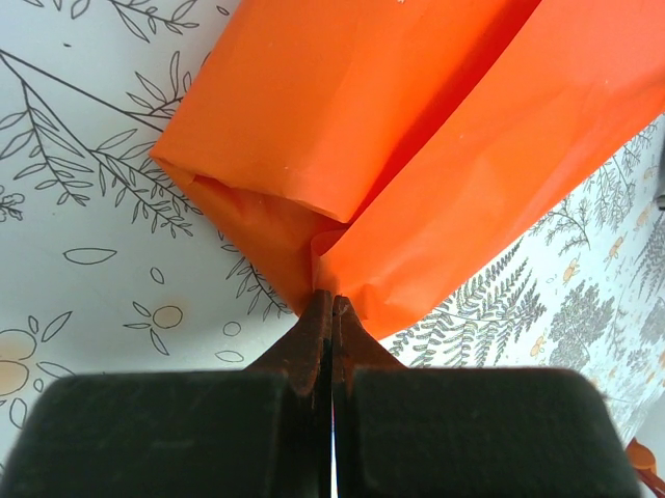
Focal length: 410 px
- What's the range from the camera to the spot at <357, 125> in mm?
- approximately 128 mm
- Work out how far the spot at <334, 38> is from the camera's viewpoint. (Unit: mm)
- approximately 111 mm
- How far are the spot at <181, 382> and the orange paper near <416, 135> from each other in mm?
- approximately 129 mm
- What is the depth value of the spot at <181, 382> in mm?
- approximately 34 mm
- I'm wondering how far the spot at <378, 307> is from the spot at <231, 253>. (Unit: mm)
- approximately 64 mm
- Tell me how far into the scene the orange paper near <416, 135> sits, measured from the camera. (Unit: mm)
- approximately 144 mm
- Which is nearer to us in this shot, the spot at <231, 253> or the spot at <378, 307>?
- the spot at <231, 253>
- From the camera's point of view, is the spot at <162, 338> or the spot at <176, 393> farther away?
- the spot at <162, 338>
